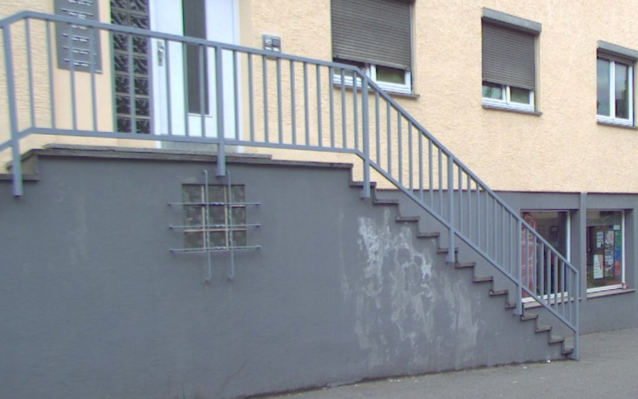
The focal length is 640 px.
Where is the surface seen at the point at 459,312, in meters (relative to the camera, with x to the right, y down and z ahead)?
(1.61, 1.25, 7.18)

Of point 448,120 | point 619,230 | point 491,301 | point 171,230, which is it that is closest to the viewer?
point 171,230

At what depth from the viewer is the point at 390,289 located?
6.71 metres

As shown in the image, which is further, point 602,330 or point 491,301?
point 602,330

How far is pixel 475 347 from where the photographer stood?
7309 millimetres

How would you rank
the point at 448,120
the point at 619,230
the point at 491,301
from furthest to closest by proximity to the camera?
1. the point at 619,230
2. the point at 448,120
3. the point at 491,301

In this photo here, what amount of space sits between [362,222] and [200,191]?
1674 mm

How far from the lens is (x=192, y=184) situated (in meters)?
5.67

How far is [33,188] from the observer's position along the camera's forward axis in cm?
505

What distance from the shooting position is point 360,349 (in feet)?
21.2

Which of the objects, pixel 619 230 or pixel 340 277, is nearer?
pixel 340 277

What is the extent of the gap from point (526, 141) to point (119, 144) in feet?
19.9

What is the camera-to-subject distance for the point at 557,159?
33.2 ft

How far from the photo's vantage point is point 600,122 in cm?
1078

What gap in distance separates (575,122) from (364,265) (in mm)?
5783

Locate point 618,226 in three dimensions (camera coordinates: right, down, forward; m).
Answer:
(5.78, 0.48, 11.71)

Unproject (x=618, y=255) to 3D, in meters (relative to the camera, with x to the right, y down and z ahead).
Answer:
(5.73, 1.00, 11.56)

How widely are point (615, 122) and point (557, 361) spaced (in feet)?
17.2

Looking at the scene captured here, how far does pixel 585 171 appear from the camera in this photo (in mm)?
10538

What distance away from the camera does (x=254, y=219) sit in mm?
5920

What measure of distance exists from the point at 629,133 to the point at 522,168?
3.14 metres

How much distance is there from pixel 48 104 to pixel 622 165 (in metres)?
9.23

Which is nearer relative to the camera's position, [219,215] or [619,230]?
[219,215]
